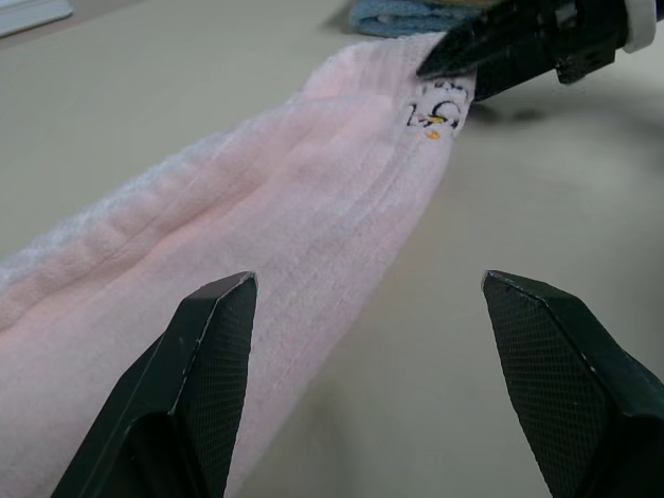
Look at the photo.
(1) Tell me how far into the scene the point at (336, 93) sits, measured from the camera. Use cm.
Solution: 25.9 cm.
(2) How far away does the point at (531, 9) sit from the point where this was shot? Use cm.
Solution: 21.9 cm.
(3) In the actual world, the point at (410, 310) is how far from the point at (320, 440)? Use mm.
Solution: 57 mm.
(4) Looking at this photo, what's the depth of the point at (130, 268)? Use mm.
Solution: 173 mm.
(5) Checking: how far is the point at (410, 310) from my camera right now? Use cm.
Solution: 15.7 cm.
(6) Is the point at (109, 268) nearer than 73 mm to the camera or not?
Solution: No.
